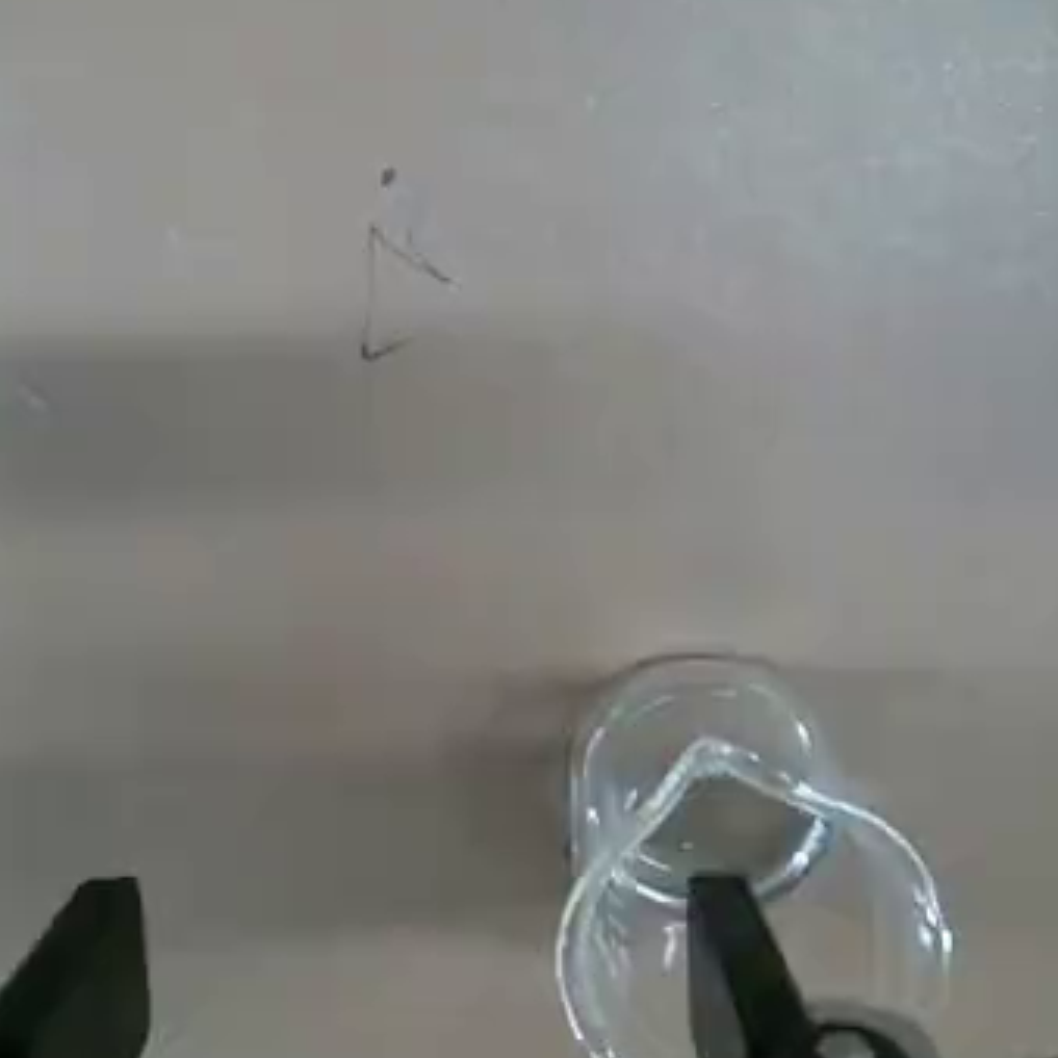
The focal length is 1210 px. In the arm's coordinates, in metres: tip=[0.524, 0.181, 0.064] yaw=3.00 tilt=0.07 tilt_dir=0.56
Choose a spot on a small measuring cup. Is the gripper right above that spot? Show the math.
Small measuring cup: at (853, 934)
Going straight down, the gripper lands at: (462, 738)
Offset right in the image ≈ 0.070 m
Offset up in the image ≈ -0.037 m
Image right, in the arm's axes = (cos(yaw), sin(yaw)) = (cos(3.00), sin(3.00)) = (-0.990, 0.141)
Image up, in the arm's axes = (-sin(yaw), cos(yaw)) = (-0.141, -0.990)
Move = offset right · image right + offset up · image up = 0.070 · (-0.990, 0.141) + (-0.037) · (-0.141, -0.990) = (-0.064, 0.046) m
Target = tip + move = (0.524, 0.181) + (-0.064, 0.046) = (0.460, 0.227) m
Length of the move = √((-0.064)² + 0.046²) = 0.079 m
Lined up (within 0.02 m)? 0.079 ≥ 0.02, so no
